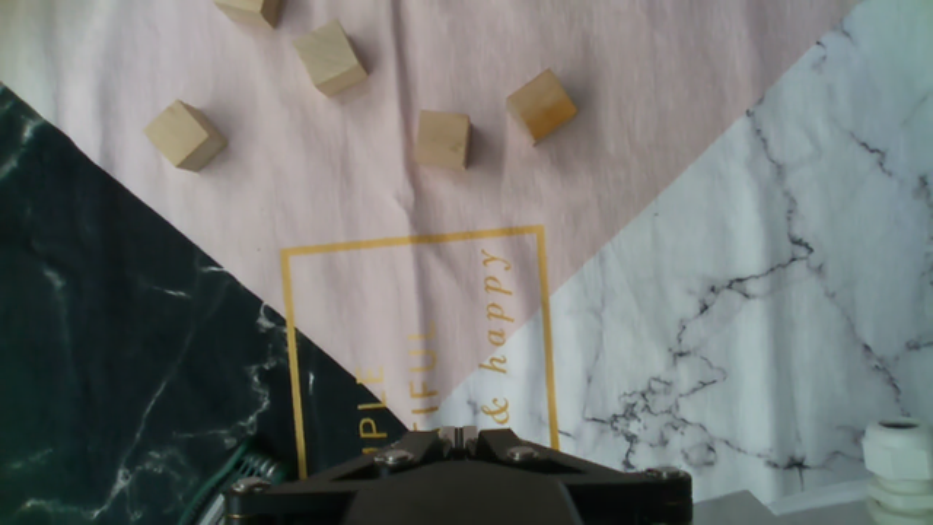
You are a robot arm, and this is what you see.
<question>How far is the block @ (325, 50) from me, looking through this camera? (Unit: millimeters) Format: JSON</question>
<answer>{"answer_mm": 396}</answer>
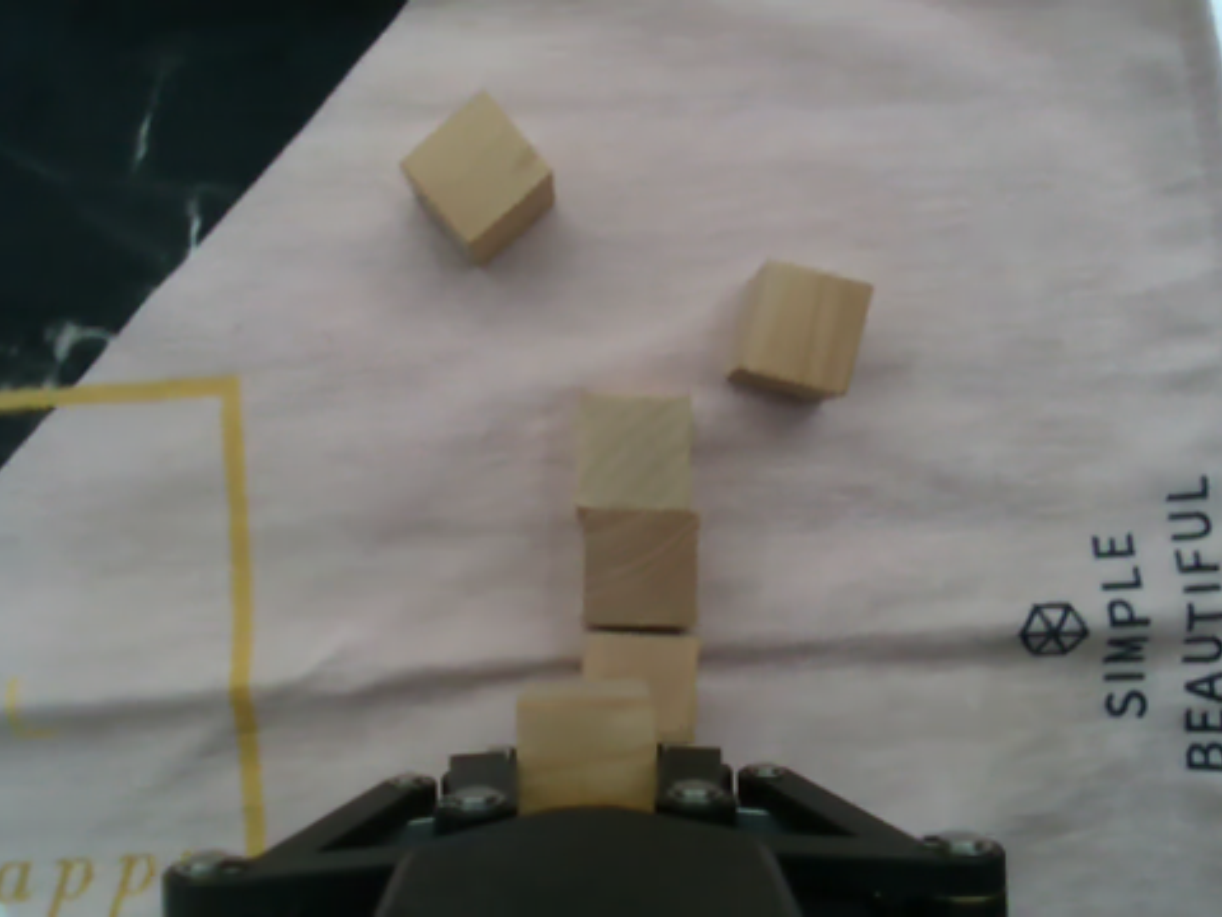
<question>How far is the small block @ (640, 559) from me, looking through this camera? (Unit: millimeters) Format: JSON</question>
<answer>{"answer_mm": 299}</answer>
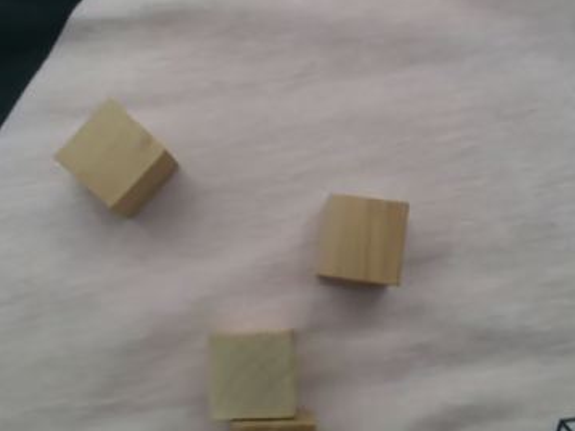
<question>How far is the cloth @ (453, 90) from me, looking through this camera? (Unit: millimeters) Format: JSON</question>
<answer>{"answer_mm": 291}</answer>
